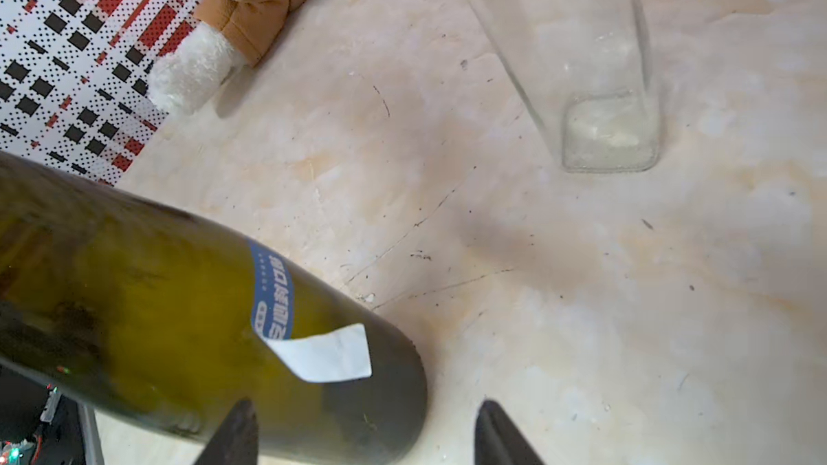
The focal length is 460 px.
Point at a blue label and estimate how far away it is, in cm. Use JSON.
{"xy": [271, 316], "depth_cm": 16.9}
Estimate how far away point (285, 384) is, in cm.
17.2
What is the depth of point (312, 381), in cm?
18.2
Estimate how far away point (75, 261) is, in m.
0.130
